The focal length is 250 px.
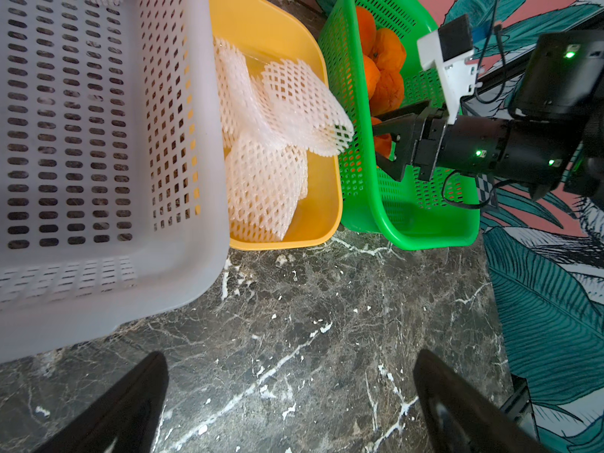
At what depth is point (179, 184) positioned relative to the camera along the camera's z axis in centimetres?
17.9

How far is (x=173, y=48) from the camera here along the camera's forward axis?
183 millimetres

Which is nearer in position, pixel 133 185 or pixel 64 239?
pixel 64 239

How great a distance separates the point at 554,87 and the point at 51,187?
0.42 meters

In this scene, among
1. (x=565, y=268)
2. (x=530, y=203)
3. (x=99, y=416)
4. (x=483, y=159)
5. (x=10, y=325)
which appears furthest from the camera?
(x=530, y=203)

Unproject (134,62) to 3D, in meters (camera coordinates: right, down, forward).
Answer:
(-0.157, -0.144, 0.225)

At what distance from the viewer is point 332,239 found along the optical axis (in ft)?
1.18

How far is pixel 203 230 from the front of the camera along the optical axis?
0.16 metres

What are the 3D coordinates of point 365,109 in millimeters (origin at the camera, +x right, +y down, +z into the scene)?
(69, -121, 281)

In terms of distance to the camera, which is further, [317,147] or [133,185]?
[317,147]

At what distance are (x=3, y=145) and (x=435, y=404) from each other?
293 mm

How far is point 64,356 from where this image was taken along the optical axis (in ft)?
0.59

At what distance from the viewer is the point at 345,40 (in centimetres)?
30.9

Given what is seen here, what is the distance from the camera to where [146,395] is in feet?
0.27

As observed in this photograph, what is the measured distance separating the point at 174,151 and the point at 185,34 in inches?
2.99

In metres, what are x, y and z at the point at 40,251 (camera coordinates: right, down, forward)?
(-0.193, 0.017, 0.177)

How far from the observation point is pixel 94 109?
208mm

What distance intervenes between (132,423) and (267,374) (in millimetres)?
213

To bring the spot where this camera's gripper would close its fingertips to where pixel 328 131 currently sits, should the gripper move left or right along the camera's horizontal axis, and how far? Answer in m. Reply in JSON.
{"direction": "right", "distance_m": 0.032}

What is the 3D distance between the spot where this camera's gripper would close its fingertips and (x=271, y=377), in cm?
20.6

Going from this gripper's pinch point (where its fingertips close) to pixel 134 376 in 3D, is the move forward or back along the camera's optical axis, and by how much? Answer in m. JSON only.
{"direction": "back", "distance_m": 0.018}

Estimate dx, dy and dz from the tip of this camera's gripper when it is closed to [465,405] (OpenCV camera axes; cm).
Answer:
(4.9, -0.2, -2.4)

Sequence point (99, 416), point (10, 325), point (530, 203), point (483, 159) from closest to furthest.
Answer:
point (99, 416)
point (10, 325)
point (483, 159)
point (530, 203)

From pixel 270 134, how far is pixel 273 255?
12.7 cm

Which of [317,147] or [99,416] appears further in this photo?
[317,147]

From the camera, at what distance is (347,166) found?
309mm

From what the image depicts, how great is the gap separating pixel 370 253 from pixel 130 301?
338mm
